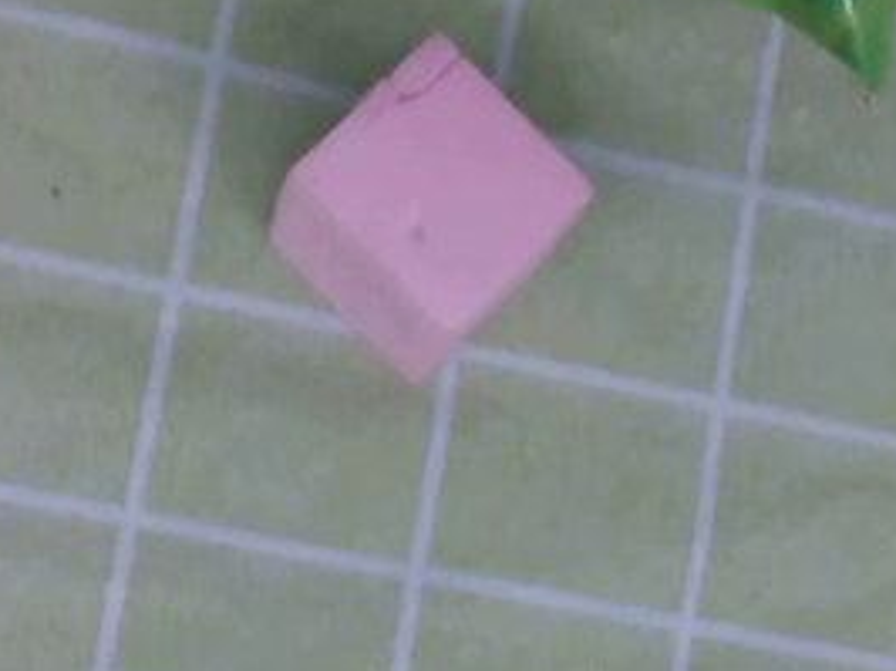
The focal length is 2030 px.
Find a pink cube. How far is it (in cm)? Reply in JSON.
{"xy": [429, 203], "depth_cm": 31.4}
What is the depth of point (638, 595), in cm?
34.9
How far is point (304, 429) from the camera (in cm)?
34.1
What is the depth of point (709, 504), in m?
0.353
